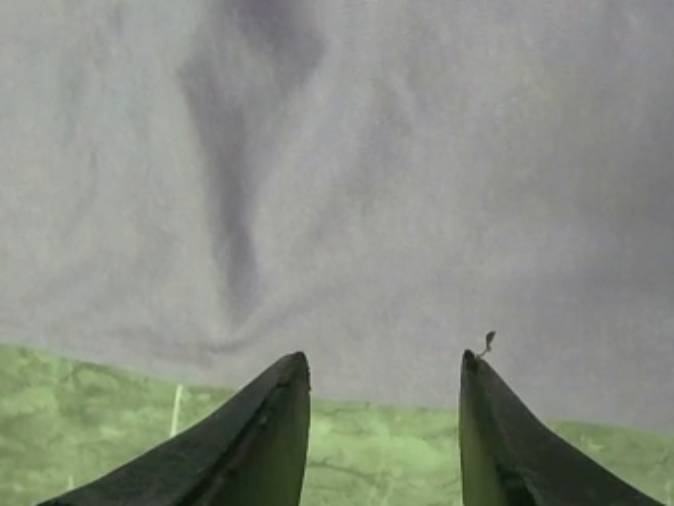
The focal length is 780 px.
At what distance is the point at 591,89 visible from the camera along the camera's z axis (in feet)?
0.59

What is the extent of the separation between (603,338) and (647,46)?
0.07 meters

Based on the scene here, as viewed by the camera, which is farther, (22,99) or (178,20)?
(22,99)

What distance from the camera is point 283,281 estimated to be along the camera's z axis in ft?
0.75

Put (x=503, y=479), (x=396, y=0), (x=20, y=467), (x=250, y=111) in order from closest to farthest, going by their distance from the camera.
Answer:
(x=503, y=479) → (x=396, y=0) → (x=250, y=111) → (x=20, y=467)

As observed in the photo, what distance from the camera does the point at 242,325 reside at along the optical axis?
0.784ft

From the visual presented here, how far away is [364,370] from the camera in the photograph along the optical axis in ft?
0.75

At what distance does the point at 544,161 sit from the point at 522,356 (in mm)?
54

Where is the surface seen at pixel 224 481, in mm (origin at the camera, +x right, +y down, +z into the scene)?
(-13, 26, 89)

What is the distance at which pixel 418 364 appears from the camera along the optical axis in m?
0.22

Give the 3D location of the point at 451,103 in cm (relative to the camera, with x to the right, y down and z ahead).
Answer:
(2.9, -3.7, 19.4)

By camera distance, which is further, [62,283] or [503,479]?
[62,283]

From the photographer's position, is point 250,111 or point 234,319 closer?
point 250,111

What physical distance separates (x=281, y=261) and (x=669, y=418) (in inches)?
4.53

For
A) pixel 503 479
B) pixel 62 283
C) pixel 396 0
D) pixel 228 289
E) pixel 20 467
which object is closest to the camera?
pixel 503 479

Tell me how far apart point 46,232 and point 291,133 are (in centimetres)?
9.4

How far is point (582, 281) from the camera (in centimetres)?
19.6

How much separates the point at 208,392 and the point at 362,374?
0.06 meters

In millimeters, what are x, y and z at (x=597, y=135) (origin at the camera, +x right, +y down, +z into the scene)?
(63, -28, 183)

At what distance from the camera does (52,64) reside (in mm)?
234

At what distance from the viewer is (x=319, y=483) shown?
0.812 ft

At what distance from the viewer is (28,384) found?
0.920 feet

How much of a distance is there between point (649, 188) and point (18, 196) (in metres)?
0.19
